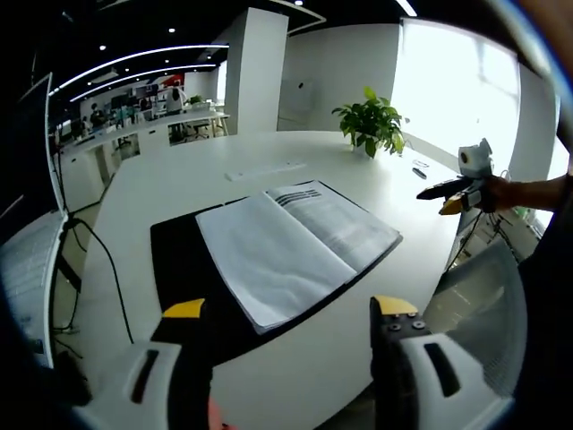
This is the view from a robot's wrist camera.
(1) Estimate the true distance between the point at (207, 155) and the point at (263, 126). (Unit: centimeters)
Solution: 251.1cm
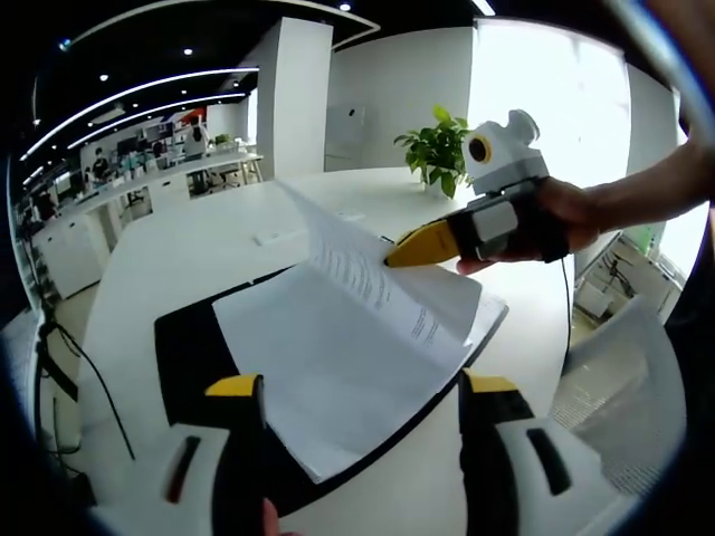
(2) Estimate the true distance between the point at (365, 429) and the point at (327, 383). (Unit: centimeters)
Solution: 6.5cm
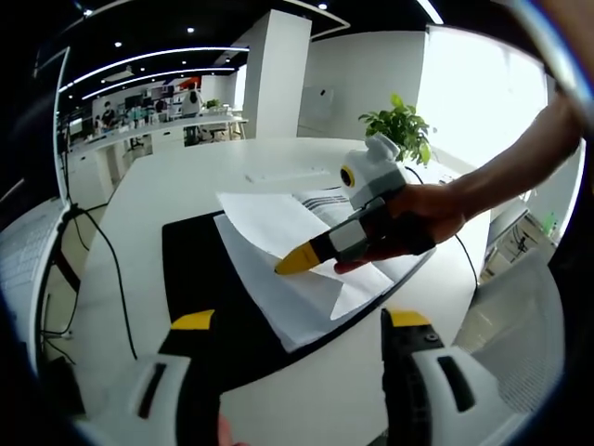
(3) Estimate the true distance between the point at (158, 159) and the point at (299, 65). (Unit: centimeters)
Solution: 274.6cm
